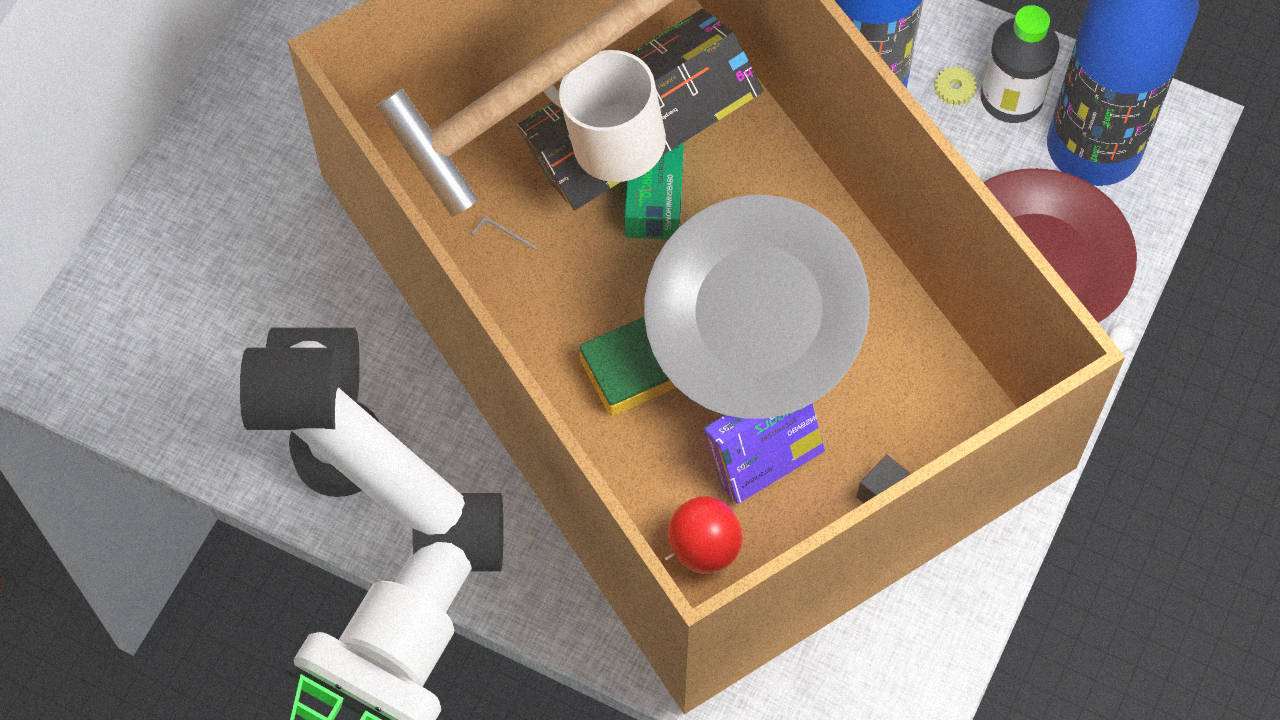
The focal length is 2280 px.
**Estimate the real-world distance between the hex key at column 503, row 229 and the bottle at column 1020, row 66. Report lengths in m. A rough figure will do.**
Approximately 0.5 metres

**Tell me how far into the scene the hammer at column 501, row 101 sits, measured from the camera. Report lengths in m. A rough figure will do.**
Approximately 1.9 metres

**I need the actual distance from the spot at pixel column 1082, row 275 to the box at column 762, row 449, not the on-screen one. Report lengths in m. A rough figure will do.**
Approximately 0.3 metres

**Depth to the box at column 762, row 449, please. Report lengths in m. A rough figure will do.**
Approximately 1.9 metres

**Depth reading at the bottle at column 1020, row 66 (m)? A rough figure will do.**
Approximately 2.0 metres

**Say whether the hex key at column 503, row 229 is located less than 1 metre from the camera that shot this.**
No

